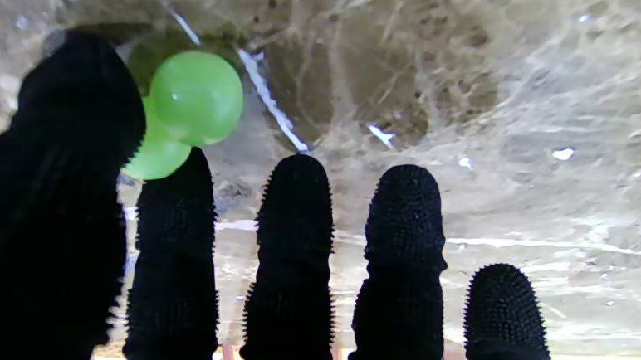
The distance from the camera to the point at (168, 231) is 10.6 cm.
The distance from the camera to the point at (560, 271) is 21.3 cm.
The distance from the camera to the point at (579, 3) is 9.3 cm.
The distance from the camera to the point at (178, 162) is 10.9 cm.
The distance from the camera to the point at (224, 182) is 14.4 cm.
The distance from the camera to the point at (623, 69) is 10.8 cm.
